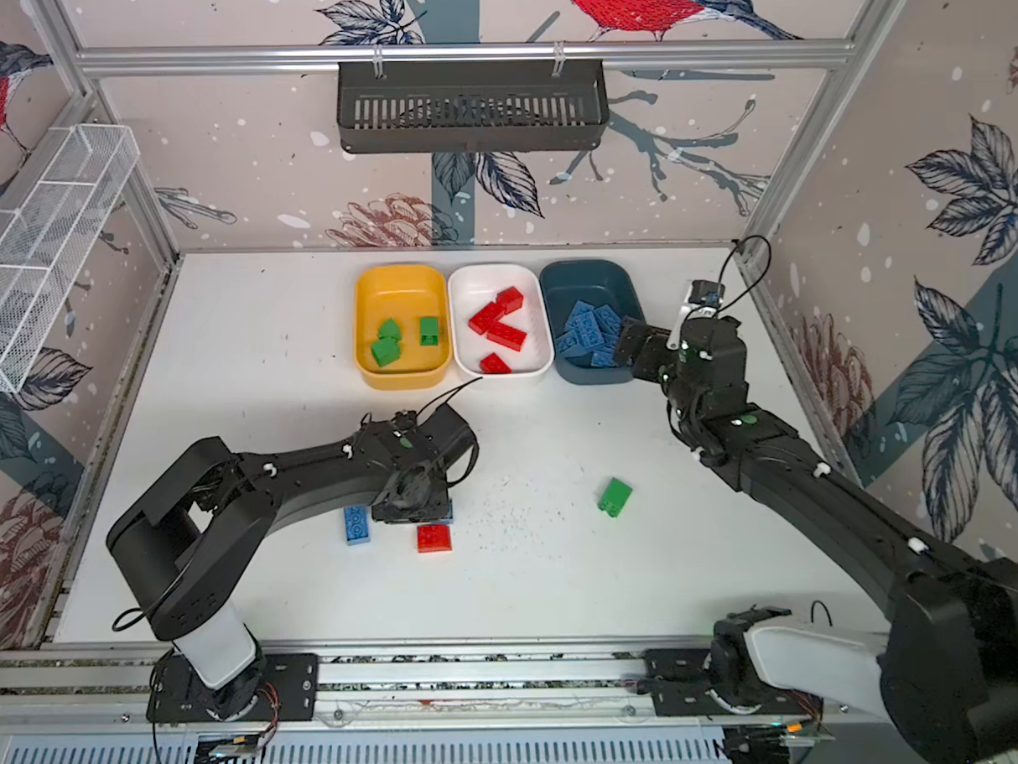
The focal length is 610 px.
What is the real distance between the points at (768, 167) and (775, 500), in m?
0.78
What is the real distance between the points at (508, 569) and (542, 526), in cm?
8.0
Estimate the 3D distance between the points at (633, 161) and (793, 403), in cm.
50.2
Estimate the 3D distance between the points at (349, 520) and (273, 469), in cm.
39.9
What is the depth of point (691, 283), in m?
0.76
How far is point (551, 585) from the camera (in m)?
0.83
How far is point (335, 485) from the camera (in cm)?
54.8
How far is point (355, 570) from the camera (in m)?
0.85
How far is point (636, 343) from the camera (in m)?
0.79
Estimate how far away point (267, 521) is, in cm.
45.5
